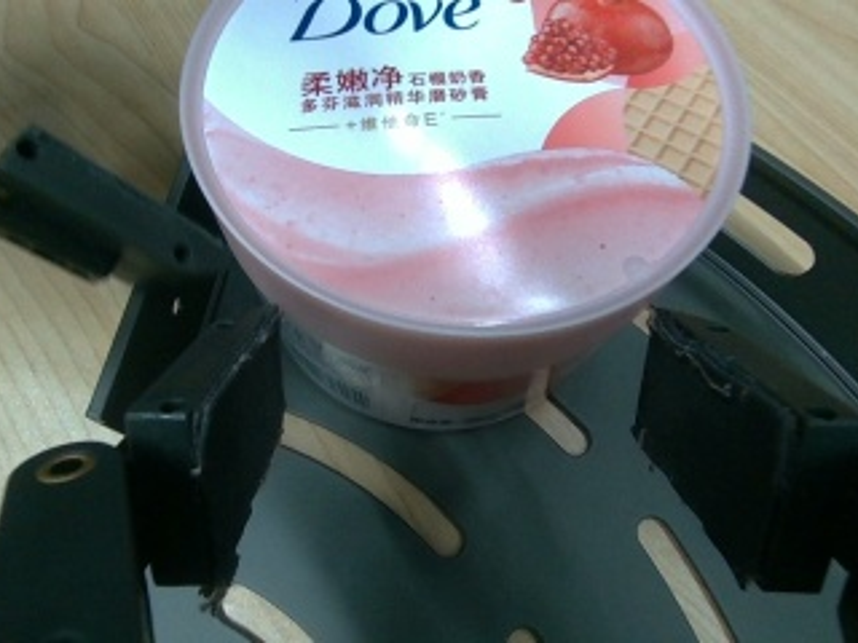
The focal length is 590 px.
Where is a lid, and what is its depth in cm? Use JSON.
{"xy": [470, 156], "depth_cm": 9.5}
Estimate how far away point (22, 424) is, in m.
0.148
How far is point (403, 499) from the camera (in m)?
0.141
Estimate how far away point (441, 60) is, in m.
0.101
